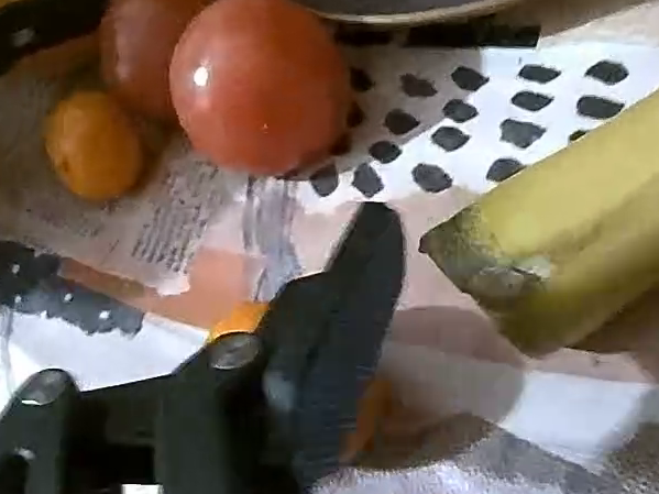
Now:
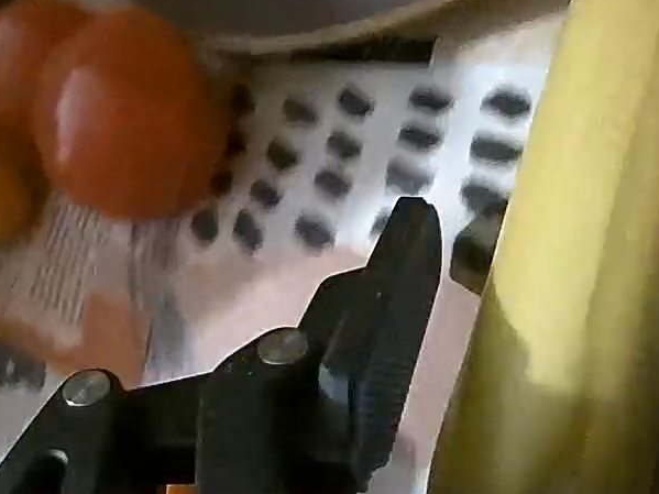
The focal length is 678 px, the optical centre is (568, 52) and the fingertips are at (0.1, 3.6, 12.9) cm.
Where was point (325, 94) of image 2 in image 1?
[440, 71]
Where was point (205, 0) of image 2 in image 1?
out of view
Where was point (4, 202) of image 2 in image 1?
[116, 164]
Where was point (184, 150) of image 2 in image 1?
[310, 113]
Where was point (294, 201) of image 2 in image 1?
[412, 157]
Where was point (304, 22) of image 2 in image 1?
[423, 6]
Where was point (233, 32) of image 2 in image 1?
[355, 14]
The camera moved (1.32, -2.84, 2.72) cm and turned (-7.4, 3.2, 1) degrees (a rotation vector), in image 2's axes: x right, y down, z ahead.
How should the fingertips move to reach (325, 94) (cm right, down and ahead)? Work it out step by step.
Same point in image 1: (440, 71)
Lens distortion: small
Without the rotation = (440, 71) rotated by (7.4, -3.2, -1) degrees = (399, -15)
Shift in y = -15 - 94 = -109 px
Pixels from centre = -15 - 52 = -67 px
Depth = (focal length * move down - pixels from centre * move ahead) / shift = (678 * (-2.84) - (-67) * 2.72) / (-109) = (-1925.52 - (-182.24)) / (-109) = -1743.28 / (-109) = 16.0 cm
Right of the camera: about -6.1 cm
Down from the camera: about 1.0 cm
From the fingertips = (right, down, depth) - fingertips = (-6.1, 1.0, 16.0) - (0.1, 3.6, 12.9) = (-6.2, -2.6, 3.1) cm
Would the fingertips close on that exact spot? no
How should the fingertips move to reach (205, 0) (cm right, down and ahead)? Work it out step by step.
Same point in image 1: out of view, so can't triangulate
Depth: about 16.3 cm
Right of the camera: about -9.7 cm
Down from the camera: about -1.4 cm
From the fingertips = (right, down, depth) - fingertips = (-9.7, -1.4, 16.3) - (0.1, 3.6, 12.9) = (-9.8, -5.0, 3.4) cm
Would the fingertips close on that exact spot? no
